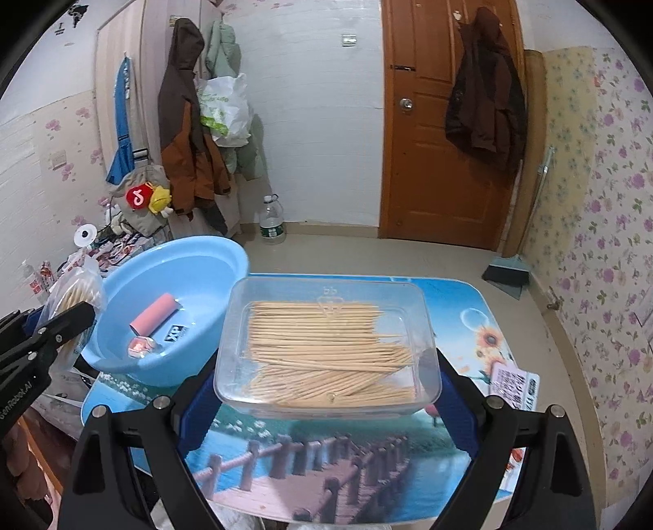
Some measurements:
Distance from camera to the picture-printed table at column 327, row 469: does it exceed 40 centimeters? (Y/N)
N.
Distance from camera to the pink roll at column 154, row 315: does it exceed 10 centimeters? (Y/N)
Y.
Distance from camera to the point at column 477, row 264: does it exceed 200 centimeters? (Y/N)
N.
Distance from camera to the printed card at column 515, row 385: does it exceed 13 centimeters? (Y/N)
Y.
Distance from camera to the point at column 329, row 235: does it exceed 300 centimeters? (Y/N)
N.
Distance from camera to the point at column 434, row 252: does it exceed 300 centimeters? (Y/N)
N.
